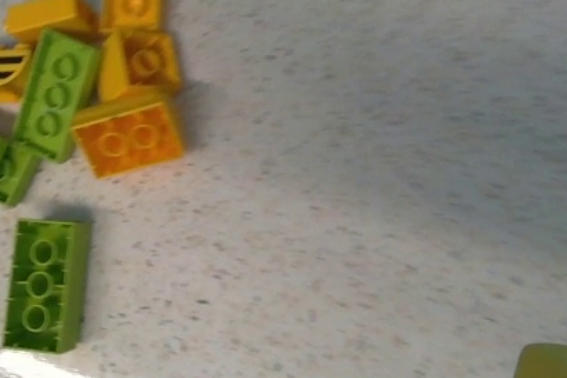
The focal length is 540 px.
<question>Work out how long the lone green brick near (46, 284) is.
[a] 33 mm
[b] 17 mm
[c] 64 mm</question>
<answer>c</answer>
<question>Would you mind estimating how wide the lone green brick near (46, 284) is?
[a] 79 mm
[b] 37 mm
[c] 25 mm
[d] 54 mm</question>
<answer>b</answer>
